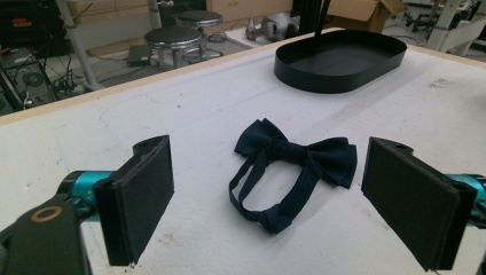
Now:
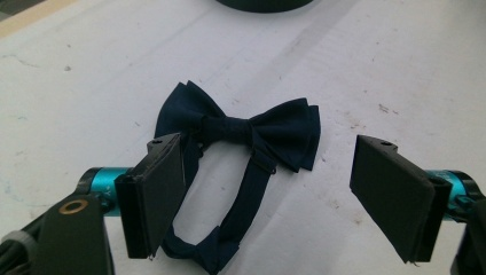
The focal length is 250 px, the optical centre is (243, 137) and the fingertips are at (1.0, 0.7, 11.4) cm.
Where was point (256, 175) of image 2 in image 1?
[308, 175]
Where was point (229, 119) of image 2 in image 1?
[291, 144]
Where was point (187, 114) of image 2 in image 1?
[261, 137]
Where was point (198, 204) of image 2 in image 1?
[262, 195]
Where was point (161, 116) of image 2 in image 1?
[241, 137]
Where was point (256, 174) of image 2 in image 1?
[308, 175]
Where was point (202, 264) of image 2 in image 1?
[265, 224]
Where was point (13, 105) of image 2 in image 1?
[142, 121]
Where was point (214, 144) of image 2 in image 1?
[277, 161]
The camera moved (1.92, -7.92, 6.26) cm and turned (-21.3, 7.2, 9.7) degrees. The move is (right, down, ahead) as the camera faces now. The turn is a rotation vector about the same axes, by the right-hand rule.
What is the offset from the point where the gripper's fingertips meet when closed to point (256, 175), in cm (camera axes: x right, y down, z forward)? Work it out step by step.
Same point in image 1: (308, 175)
Lens distortion: small
Without the rotation = (308, 175) rotated by (21.3, -7.2, -9.7) degrees = (274, 72)
Disparity in y = 72 - 175 = -103 px
Pixels from centre = 72 - 137 = -65 px
Depth = (focal length * move down - pixels from centre * move ahead) / disparity = (250 * (-7.92) - (-65) * 6.26) / (-103) = (-1980 - (-406.9)) / (-103) = -1573.1 / (-103) = 15.3 cm
Right of the camera = (x - centre x) * depth / focal length = (256 - 243) * 15.3 / 250 = 0.8 cm
Down from the camera = (y - centre y) * depth / focal length = (175 - 137) * 15.3 / 250 = 2.3 cm
From the fingertips = (right, down, depth) - fingertips = (0.8, 2.3, 15.3) - (1.0, 0.7, 11.4) = (-0.2, 1.6, 3.9) cm
Is that point where the fingertips would close? no
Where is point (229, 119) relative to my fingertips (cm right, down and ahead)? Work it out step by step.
Same point in image 1: (291, 144)
Lens distortion: small
Without the rotation = (291, 144) rotated by (21.3, -7.2, -9.7) degrees = (253, 42)
Disparity in y = 42 - 119 = -77 px
Pixels from centre = 42 - 137 = -95 px
Depth = (focal length * move down - pixels from centre * move ahead) / disparity = (250 * (-7.92) - (-95) * 6.26) / (-77) = (-1980 - (-594.7)) / (-77) = -1385.3 / (-77) = 18.0 cm
Right of the camera = (x - centre x) * depth / focal length = (229 - 243) * 18.0 / 250 = -1.0 cm
Down from the camera = (y - centre y) * depth / focal length = (119 - 137) * 18.0 / 250 = -1.3 cm
From the fingertips = (right, down, depth) - fingertips = (-1.0, -1.3, 18.0) - (1.0, 0.7, 11.4) = (-2.0, -2.0, 6.6) cm
Is that point where the fingertips would close? no
